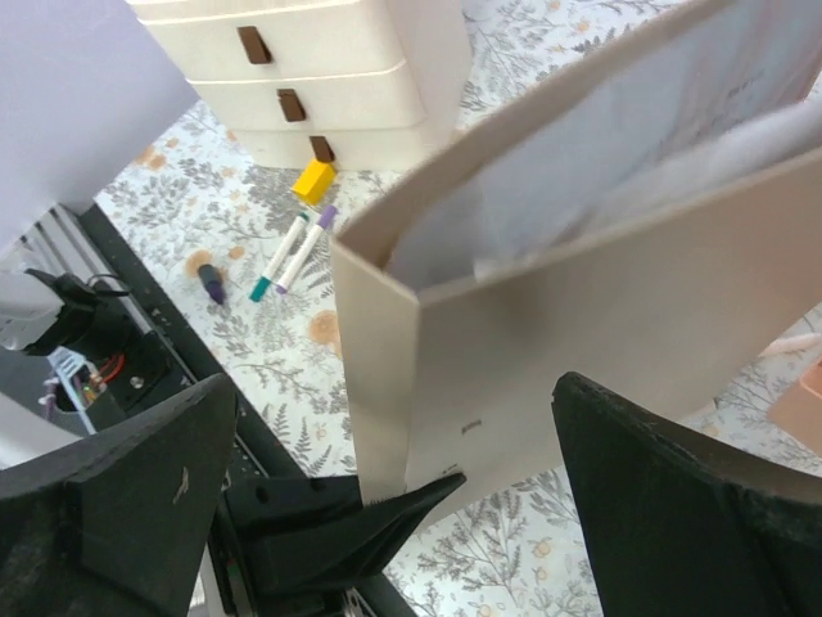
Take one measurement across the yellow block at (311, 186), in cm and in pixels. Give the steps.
Physical size ≈ 5.4 cm
Edges: (302, 200), (326, 163)
Size in the image = sqrt((326 - 302)^2 + (200 - 163)^2) = 44 px
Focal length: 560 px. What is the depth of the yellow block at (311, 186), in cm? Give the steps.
Depth = focal length * physical size / size in the image = 560 * 5.4 / 44 = 68.7 cm
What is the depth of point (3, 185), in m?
0.789
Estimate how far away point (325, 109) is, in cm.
59.3
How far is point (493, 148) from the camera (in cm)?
15.3
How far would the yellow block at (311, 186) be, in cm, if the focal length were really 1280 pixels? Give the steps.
Depth = focal length * physical size / size in the image = 1280 * 5.4 / 44 = 157.1 cm
